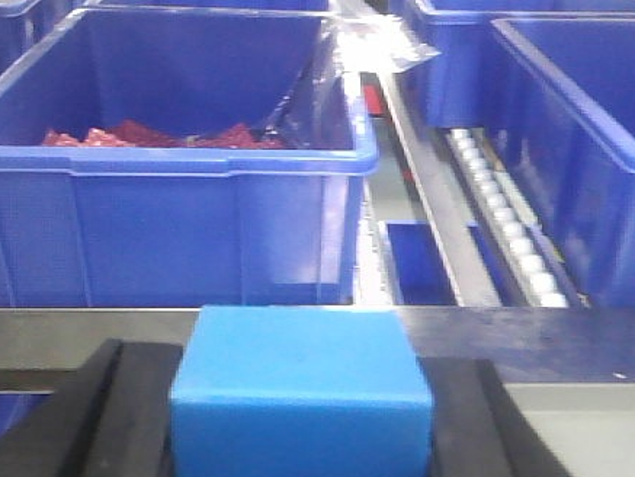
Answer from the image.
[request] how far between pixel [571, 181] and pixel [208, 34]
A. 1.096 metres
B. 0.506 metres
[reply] B
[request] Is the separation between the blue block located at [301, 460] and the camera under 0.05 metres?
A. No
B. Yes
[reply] A
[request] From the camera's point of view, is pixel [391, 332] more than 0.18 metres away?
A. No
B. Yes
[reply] A
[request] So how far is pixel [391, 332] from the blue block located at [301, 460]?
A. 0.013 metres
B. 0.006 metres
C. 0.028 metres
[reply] C
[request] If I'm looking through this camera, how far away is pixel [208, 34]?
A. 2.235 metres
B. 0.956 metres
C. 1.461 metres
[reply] B
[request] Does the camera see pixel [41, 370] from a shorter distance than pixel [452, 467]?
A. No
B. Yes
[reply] A
